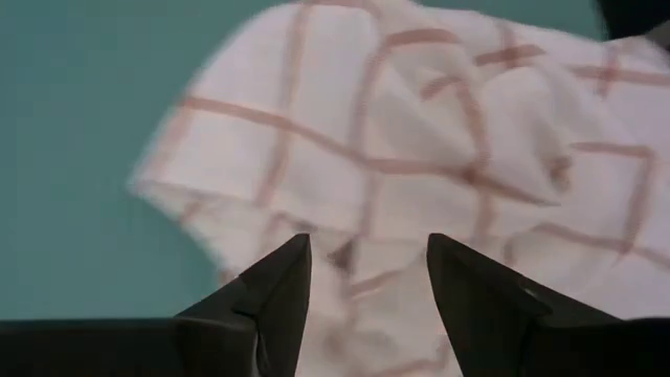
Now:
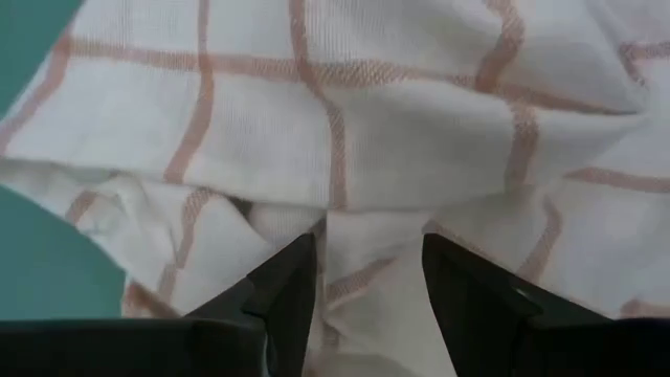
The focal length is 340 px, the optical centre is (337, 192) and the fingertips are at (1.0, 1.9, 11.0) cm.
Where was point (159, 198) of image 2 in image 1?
[246, 219]
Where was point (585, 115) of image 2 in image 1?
[526, 204]
